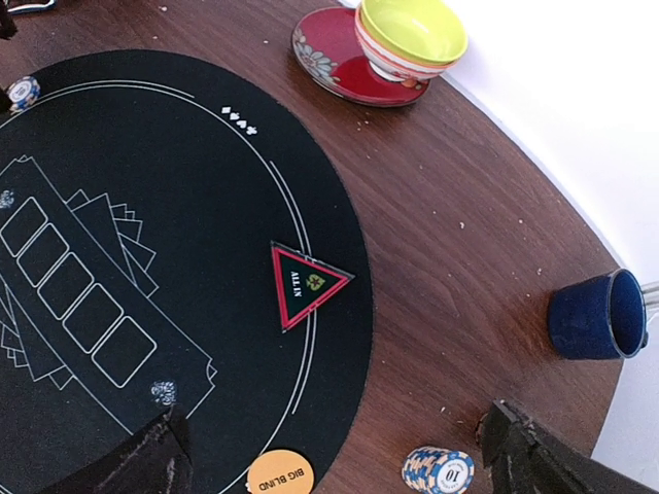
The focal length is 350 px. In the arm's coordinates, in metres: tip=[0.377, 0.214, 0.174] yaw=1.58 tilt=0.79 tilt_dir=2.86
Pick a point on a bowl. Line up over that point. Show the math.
Bowl: pixel (422, 31)
Going straight down, the gripper lands at: (280, 390)
Offset right in the image: about 0.125 m
Offset up in the image: about 0.341 m
Image right, in the arm's axes = (cos(yaw), sin(yaw)) = (cos(1.58), sin(1.58)) = (-0.009, 1.000)
Image up, in the arm's axes = (-sin(yaw), cos(yaw)) = (-1.000, -0.009)
Move = offset right * image right + offset up * image up = 0.125 * (-0.009, 1.000) + 0.341 * (-1.000, -0.009) = (-0.342, 0.122) m
Target = tip + move = (0.377, 0.214) + (-0.342, 0.122) = (0.035, 0.336) m
Length of the move = sqrt((-0.342)^2 + 0.122^2) = 0.363 m
Lined up already (within 0.02 m)? 0.363 >= 0.02, so no
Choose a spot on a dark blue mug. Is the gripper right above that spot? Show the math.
Dark blue mug: pixel (595, 318)
Going straight down, the gripper lands at: (280, 390)
Offset right in the image: about 0.270 m
Offset up in the image: about 0.038 m
Image right, in the arm's axes = (cos(yaw), sin(yaw)) = (cos(1.58), sin(1.58)) = (-0.009, 1.000)
Image up, in the arm's axes = (-sin(yaw), cos(yaw)) = (-1.000, -0.009)
Move = offset right * image right + offset up * image up = 0.270 * (-0.009, 1.000) + 0.038 * (-1.000, -0.009) = (-0.040, 0.270) m
Target = tip + move = (0.377, 0.214) + (-0.040, 0.270) = (0.337, 0.484) m
Length of the move = sqrt((-0.040)^2 + 0.270^2) = 0.273 m
Lined up (within 0.02 m)? 0.273 >= 0.02, so no
